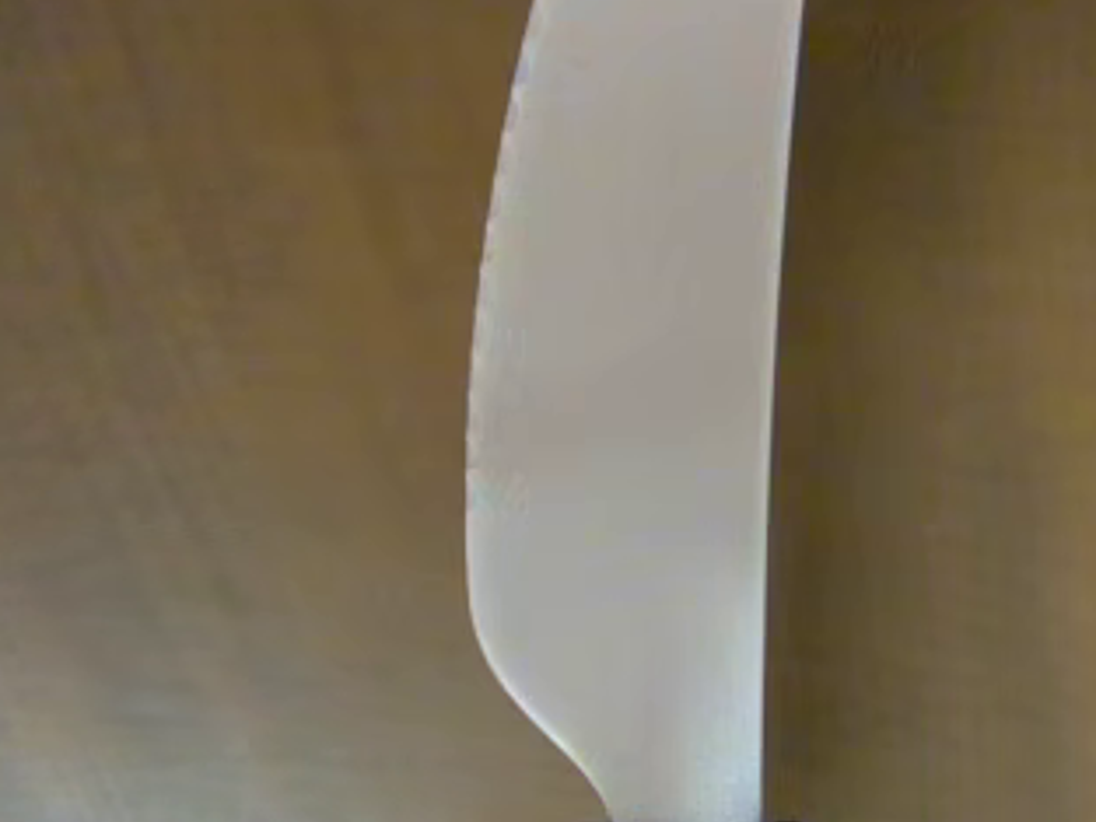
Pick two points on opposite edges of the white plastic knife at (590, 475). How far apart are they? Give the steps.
True size ~ 2.1 cm
Opposite edges: (470, 470), (764, 484)
Apparent size = sqrt((764 - 470)**2 + (484 - 470)**2) = 294 px
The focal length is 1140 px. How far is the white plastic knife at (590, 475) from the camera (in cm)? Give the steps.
Depth = focal length * true size / apparent size = 1140 * 2.1 / 294 = 8.1 cm
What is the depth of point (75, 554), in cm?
12.2
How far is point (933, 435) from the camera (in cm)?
14.7
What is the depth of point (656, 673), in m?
0.09
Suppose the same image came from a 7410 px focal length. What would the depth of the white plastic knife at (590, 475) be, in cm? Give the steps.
Depth = focal length * true size / apparent size = 7410 * 2.1 / 294 = 52.9 cm
